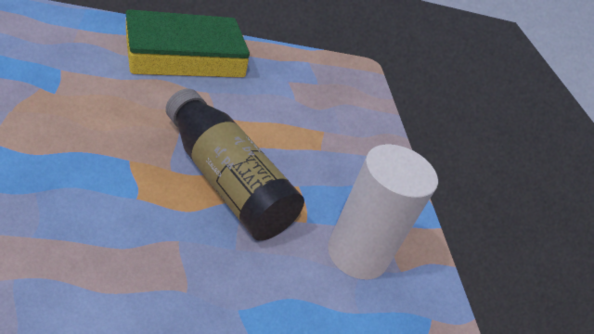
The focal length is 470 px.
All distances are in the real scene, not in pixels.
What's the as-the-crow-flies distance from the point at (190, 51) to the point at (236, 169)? roughly 0.164 metres
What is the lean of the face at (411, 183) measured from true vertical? roughly 90°
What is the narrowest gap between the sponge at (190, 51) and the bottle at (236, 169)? roughly 0.065 metres
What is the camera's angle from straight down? roughly 49°
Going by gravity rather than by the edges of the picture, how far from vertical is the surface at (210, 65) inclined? roughly 0°
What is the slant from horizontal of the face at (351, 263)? roughly 90°
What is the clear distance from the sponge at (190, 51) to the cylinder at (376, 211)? roughly 0.195 metres
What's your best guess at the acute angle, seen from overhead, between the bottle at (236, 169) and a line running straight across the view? roughly 52°
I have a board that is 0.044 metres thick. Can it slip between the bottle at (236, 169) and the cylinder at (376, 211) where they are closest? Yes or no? no
